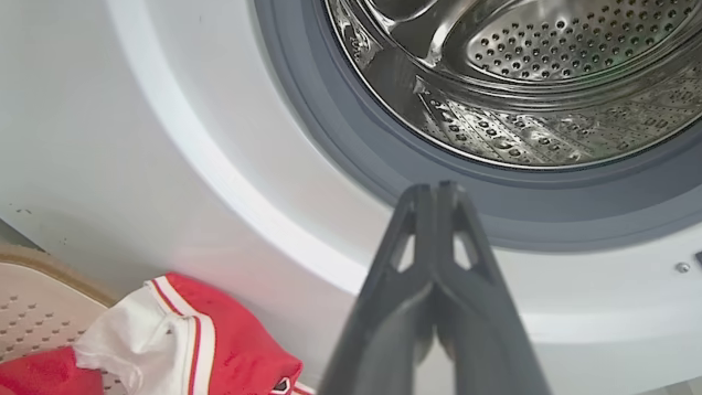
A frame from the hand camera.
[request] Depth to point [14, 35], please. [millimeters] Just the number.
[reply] 373
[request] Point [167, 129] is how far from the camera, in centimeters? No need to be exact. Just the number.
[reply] 39
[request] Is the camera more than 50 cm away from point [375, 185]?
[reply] no
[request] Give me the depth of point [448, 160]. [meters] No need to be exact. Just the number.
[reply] 0.44
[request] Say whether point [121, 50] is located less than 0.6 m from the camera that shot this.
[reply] yes
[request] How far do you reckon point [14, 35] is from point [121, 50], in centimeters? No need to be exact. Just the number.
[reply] 8
